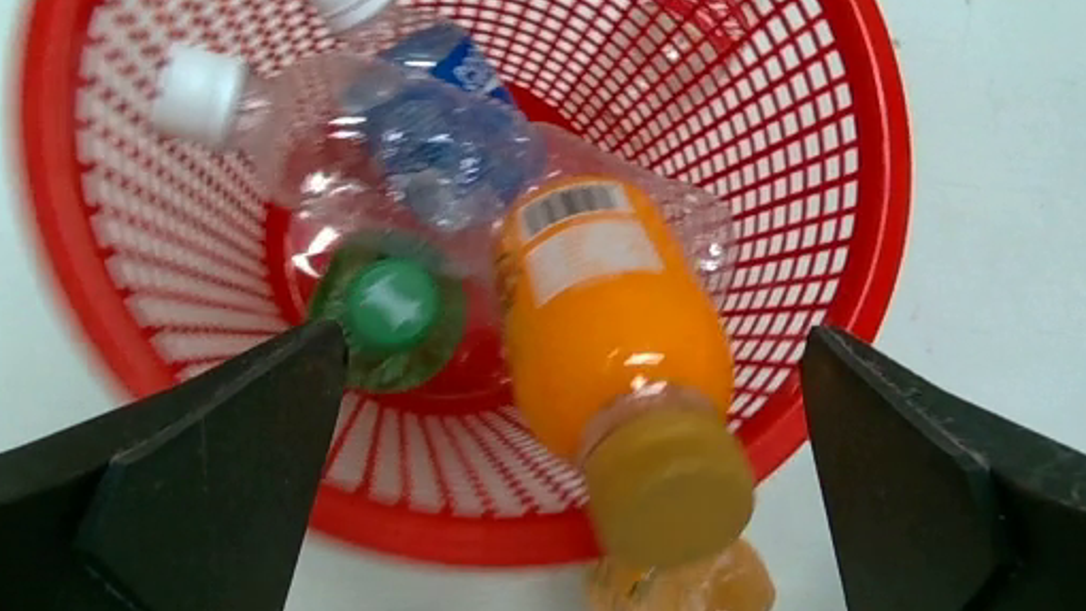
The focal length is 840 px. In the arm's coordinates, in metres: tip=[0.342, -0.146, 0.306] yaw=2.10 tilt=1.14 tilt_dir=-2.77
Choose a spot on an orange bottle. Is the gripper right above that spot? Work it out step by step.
Orange bottle: at (610, 335)
Where the gripper would land: (418, 405)
Error right in the picture ~ 0.029 m
Error up in the picture ~ 0.011 m
Picture right, in the arm's axes = (cos(yaw), sin(yaw)) = (cos(2.10), sin(2.10)) = (-0.505, 0.863)
Picture up, in the arm's axes = (-sin(yaw), cos(yaw)) = (-0.863, -0.505)
Move = error right * picture right + error up * picture up = 0.029 * (-0.505, 0.863) + 0.011 * (-0.863, -0.505) = (-0.024, 0.019) m
New position = tip + move = (0.342, -0.146) + (-0.024, 0.019) = (0.318, -0.127) m
Distance to move = sqrt((-0.024)**2 + 0.019**2) = 0.031 m
Lined up (within 0.02 m)? 0.031 >= 0.02, so no
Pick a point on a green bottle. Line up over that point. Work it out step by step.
Green bottle: at (388, 309)
Where the gripper would land: (418, 405)
Error right in the picture ~ -0.022 m
Error up in the picture ~ 0.029 m
Picture right, in the arm's axes = (cos(yaw), sin(yaw)) = (cos(2.10), sin(2.10)) = (-0.505, 0.863)
Picture up, in the arm's axes = (-sin(yaw), cos(yaw)) = (-0.863, -0.505)
Move = error right * picture right + error up * picture up = -0.022 * (-0.505, 0.863) + 0.029 * (-0.863, -0.505) = (-0.014, -0.034) m
New position = tip + move = (0.342, -0.146) + (-0.014, -0.034) = (0.328, -0.180) m
Distance to move = sqrt((-0.014)**2 + (-0.034)**2) = 0.037 m
Lined up to begin with (within 0.02 m)? 0.037 >= 0.02, so no
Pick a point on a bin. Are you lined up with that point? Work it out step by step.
Bin: at (871, 113)
Where the gripper would land: (418, 405)
Error right in the picture ~ 0.136 m
Error up in the picture ~ 0.096 m
Picture right, in the arm's axes = (cos(yaw), sin(yaw)) = (cos(2.10), sin(2.10)) = (-0.505, 0.863)
Picture up, in the arm's axes = (-sin(yaw), cos(yaw)) = (-0.863, -0.505)
Move = error right * picture right + error up * picture up = 0.136 * (-0.505, 0.863) + 0.096 * (-0.863, -0.505) = (-0.152, 0.069) m
New position = tip + move = (0.342, -0.146) + (-0.152, 0.069) = (0.190, -0.077) m
Distance to move = sqrt((-0.152)**2 + 0.069**2) = 0.167 m
Lined up (within 0.02 m)? 0.167 >= 0.02, so no
